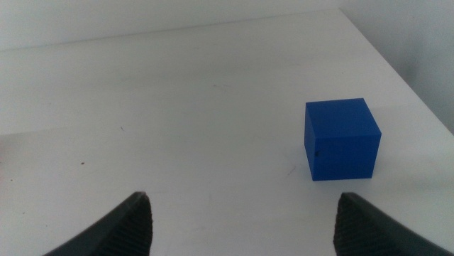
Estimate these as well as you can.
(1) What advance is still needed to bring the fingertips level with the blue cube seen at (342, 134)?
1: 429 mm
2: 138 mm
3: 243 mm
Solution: 2
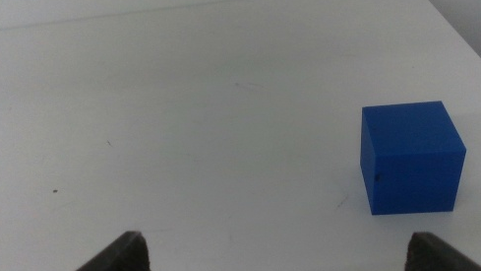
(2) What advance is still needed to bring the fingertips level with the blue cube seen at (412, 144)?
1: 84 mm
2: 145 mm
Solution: 2
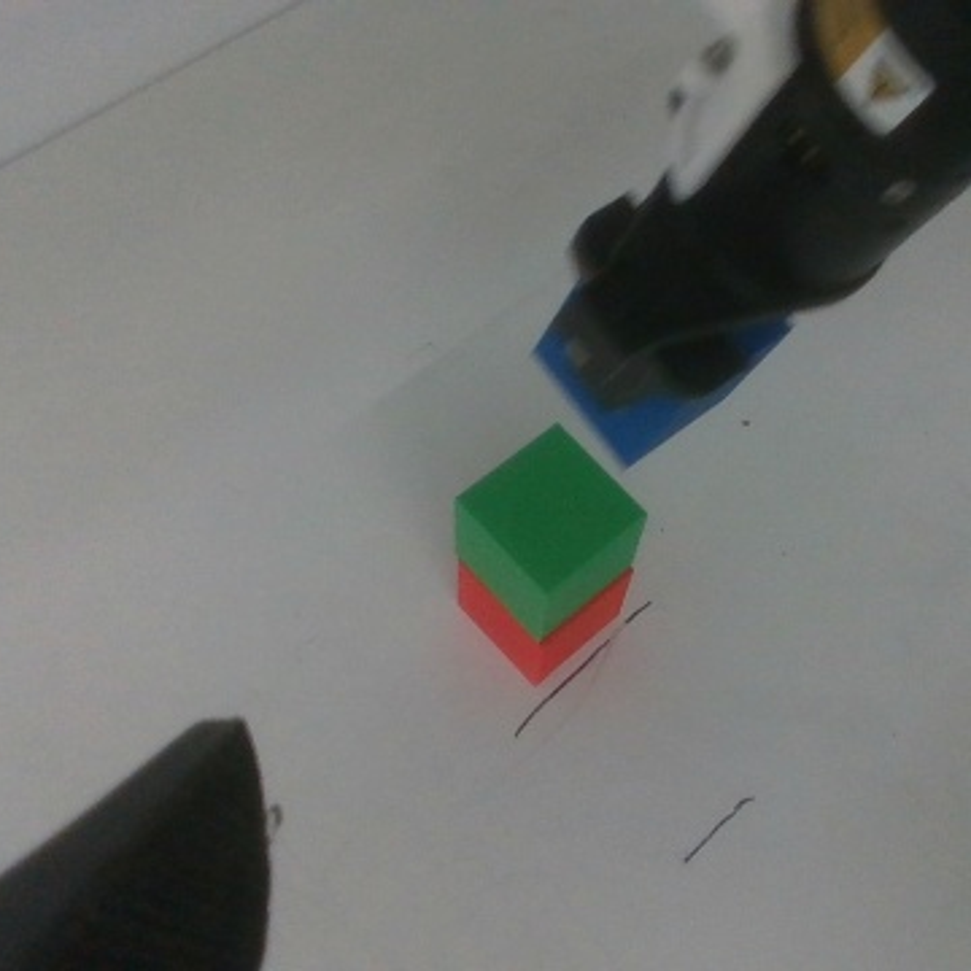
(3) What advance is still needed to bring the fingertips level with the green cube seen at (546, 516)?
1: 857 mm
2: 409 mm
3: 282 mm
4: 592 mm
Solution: 3
